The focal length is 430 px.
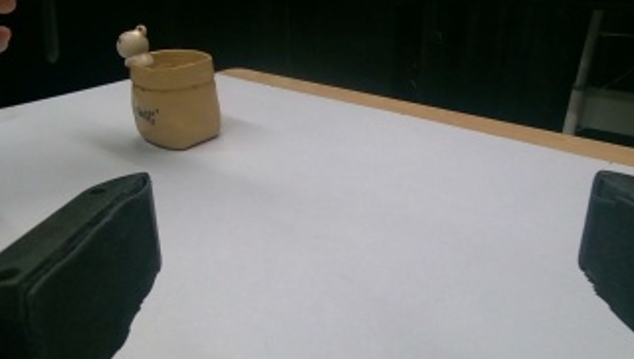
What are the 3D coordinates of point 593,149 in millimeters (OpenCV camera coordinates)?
(276, -30, 419)

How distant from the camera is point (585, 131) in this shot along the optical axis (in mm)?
1682

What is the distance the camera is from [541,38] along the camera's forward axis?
180.7 cm

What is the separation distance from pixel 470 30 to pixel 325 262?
76.31 inches

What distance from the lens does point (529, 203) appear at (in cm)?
30.5

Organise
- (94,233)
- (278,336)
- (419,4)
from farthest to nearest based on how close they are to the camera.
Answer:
(419,4), (278,336), (94,233)

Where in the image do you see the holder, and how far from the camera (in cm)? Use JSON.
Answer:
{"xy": [173, 98], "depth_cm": 37.5}

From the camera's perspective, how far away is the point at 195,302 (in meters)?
0.228

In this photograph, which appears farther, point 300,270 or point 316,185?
point 316,185

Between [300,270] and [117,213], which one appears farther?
[300,270]

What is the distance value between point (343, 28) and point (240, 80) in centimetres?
122.1

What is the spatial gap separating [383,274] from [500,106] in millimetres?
1990

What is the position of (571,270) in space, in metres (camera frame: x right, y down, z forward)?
(0.144, 0.051, 0.241)

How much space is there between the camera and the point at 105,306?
71mm

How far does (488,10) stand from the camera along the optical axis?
6.058 feet

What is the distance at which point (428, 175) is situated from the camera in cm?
34.7

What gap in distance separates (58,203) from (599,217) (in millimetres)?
341

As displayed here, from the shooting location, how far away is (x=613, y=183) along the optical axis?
0.252 feet
